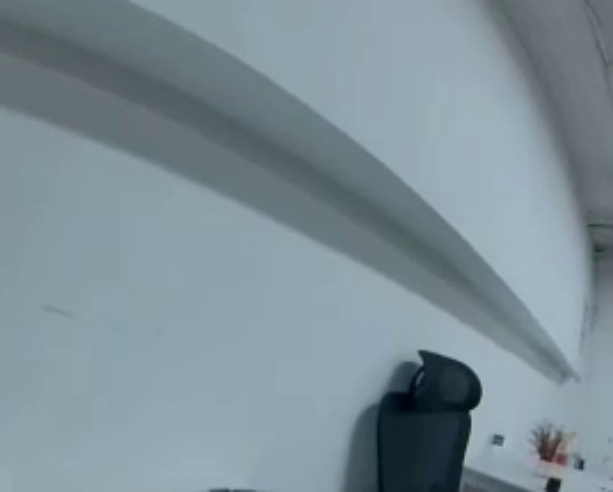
- which farther the surface at x=220, y=65 vs the surface at x=305, y=8: surface at x=305, y=8
- the surface at x=147, y=456 compared to the surface at x=12, y=424, nearer: surface at x=12, y=424
- the surface at x=277, y=470 depth value (inches): 27
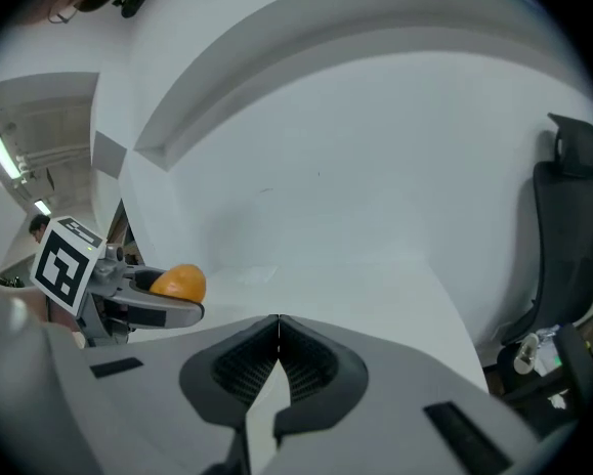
- which farther the surface at x=284, y=114 vs the surface at x=163, y=281: surface at x=284, y=114
- the surface at x=383, y=290 compared to the surface at x=181, y=127, nearer: surface at x=383, y=290
- the surface at x=419, y=168 depth value (inches): 12
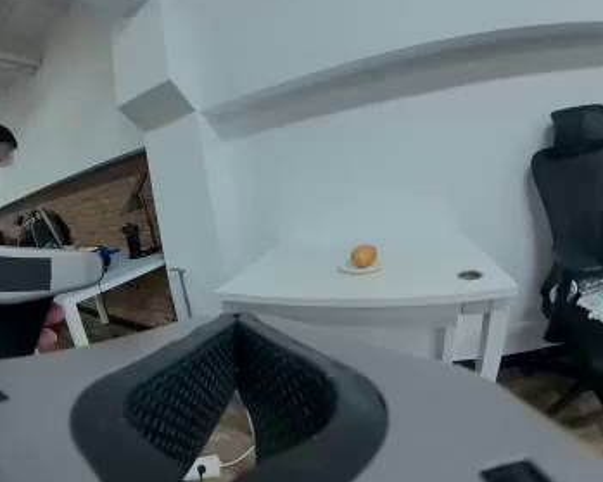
- which farther the surface at x=95, y=25 vs the surface at x=310, y=56: surface at x=95, y=25
- the surface at x=273, y=33 compared to the surface at x=306, y=99, nearer: surface at x=273, y=33
- the surface at x=412, y=242 depth value (inches): 39
